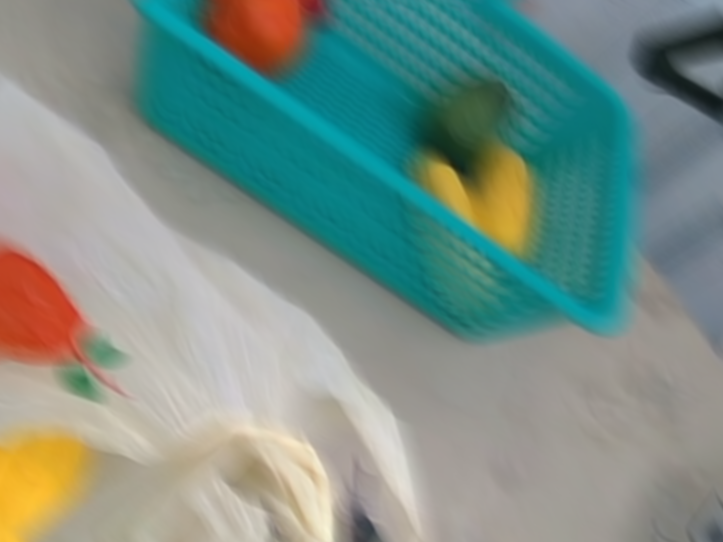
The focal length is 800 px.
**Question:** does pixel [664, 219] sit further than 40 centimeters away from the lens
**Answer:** Yes

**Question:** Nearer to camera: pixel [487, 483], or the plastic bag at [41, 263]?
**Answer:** plastic bag at [41, 263]

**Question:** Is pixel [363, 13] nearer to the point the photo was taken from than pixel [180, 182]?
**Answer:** No

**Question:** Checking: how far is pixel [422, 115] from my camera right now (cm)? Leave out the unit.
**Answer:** 67.1

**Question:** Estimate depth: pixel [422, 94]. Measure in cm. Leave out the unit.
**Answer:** 66.8

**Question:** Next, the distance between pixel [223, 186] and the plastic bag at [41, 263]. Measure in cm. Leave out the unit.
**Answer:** 23.7

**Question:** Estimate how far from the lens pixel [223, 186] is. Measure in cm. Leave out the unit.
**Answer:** 51.4

